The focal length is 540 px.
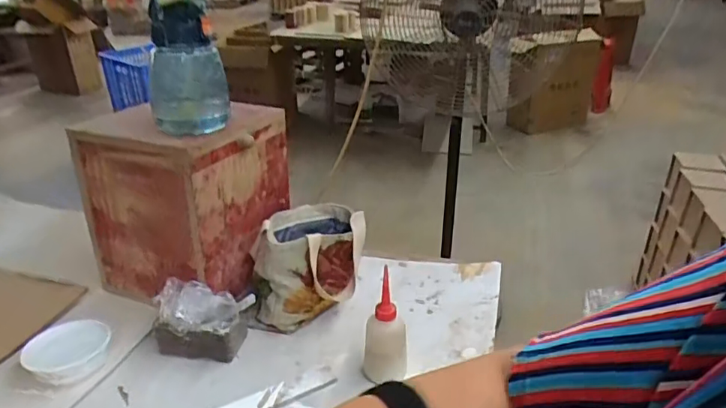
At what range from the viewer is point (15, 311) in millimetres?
882

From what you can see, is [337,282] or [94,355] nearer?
[94,355]

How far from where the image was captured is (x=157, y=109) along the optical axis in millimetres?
815

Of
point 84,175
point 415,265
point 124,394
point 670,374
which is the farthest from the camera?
point 415,265

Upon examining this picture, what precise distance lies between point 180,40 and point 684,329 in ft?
2.354

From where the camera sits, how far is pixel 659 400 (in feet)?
0.727

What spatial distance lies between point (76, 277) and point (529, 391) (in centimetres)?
131.1

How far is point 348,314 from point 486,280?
256mm

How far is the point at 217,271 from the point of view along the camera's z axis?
0.867m

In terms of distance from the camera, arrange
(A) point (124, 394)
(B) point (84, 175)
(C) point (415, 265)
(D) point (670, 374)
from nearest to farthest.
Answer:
(D) point (670, 374), (A) point (124, 394), (B) point (84, 175), (C) point (415, 265)

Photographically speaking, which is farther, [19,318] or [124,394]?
[19,318]

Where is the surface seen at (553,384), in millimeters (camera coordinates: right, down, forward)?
(96, 91, 271)

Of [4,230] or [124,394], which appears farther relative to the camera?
[4,230]

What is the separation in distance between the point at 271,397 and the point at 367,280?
0.416m

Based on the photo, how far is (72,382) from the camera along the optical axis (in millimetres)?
742

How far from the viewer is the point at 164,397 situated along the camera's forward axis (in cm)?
74.4

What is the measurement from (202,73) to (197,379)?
44.0 centimetres

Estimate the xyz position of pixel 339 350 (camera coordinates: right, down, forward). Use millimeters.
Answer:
(-38, 238, 879)

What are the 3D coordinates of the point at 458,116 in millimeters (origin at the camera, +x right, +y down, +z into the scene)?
(271, -248, 1533)

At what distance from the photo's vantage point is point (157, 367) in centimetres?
80.3

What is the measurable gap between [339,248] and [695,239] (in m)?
0.931

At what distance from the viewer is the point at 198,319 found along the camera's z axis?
83.9 cm

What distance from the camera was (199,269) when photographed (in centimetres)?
84.6
